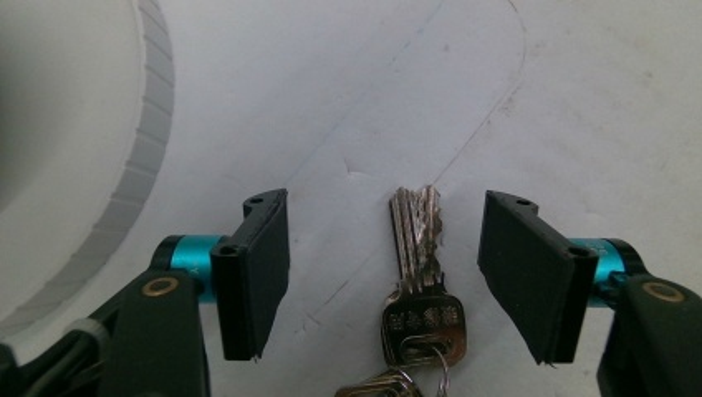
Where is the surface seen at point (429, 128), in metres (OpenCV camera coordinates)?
(0.026, -0.023, 0.119)

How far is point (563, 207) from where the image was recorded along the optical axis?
0.374 feet

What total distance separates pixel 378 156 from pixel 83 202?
0.300ft

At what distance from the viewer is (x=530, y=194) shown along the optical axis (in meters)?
0.115

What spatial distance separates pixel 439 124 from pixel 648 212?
0.233 feet

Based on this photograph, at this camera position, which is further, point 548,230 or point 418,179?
point 418,179

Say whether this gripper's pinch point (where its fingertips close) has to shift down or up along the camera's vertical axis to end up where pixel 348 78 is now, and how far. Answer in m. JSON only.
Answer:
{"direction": "up", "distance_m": 0.048}

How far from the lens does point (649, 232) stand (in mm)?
112

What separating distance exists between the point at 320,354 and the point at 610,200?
104 millimetres

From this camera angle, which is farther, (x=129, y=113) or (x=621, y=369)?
(x=129, y=113)

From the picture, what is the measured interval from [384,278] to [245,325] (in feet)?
0.185

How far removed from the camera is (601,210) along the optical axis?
11.3 centimetres

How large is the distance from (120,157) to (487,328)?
12.4cm

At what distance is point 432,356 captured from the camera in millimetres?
103

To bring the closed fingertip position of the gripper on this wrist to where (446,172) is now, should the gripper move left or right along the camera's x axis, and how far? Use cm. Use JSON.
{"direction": "right", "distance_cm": 2.1}

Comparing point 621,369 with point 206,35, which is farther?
point 206,35

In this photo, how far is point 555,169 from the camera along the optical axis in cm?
11.6

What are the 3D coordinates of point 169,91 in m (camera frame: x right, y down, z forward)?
(-0.062, -0.036, 0.122)

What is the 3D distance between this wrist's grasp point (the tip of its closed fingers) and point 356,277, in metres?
0.019

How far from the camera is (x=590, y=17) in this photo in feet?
0.400

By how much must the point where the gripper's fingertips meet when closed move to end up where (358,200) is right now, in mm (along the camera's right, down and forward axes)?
(-7, -7, 4)

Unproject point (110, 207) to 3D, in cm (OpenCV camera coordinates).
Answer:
(-7.3, 0.3, 10.9)

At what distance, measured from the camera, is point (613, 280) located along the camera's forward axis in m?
0.073

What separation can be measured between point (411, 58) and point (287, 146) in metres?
0.052

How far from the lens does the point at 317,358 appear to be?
0.112 metres
